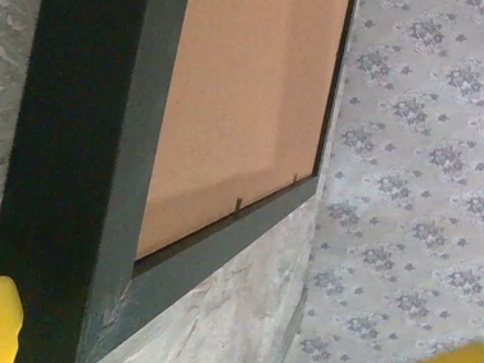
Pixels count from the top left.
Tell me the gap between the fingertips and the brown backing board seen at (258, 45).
I estimate 14.9 cm.
